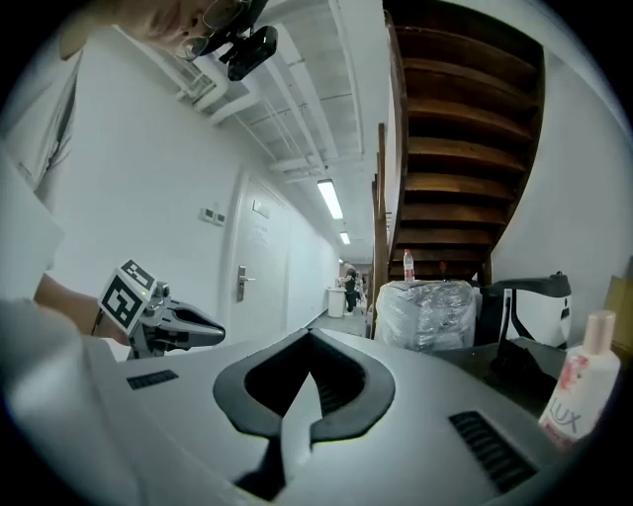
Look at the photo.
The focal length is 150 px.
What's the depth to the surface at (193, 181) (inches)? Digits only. 31.5
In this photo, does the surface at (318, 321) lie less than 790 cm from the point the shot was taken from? Yes
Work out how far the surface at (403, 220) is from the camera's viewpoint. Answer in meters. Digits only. 1.168
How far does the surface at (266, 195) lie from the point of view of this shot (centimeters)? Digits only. 160.1
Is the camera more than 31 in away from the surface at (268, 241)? Yes
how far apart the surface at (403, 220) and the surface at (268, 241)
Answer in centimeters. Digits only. 139.7
